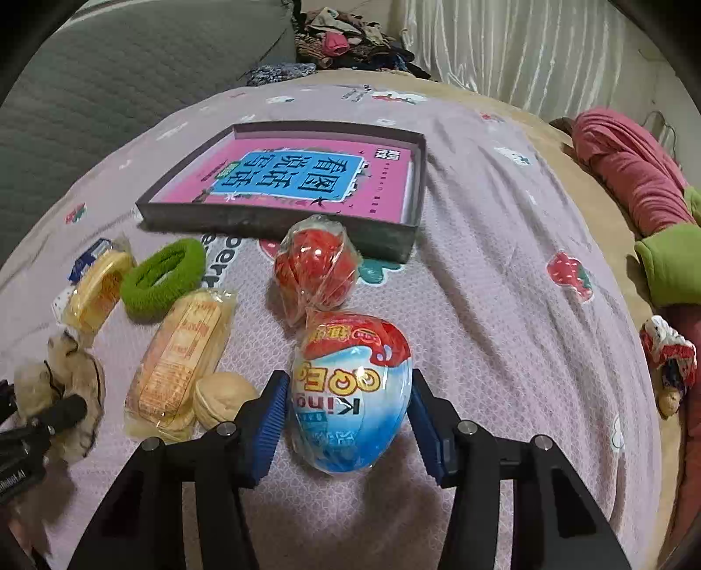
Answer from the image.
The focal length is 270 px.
**Question:** What gripper opening do I need for the toy egg at <351, 375>? Round it.
**Answer:** 5 centimeters

